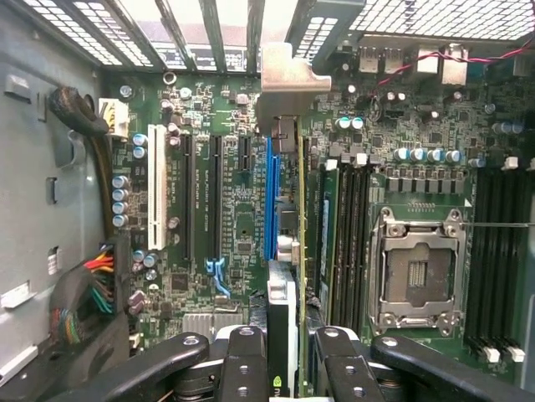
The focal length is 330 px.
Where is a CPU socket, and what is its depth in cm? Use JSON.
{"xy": [415, 268], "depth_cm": 25.5}
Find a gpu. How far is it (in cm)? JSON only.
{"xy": [283, 306], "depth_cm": 12.4}
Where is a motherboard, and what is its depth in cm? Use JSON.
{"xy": [226, 277], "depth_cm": 24.7}
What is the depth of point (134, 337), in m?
0.24
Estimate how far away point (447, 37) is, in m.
0.21
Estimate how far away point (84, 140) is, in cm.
20.5
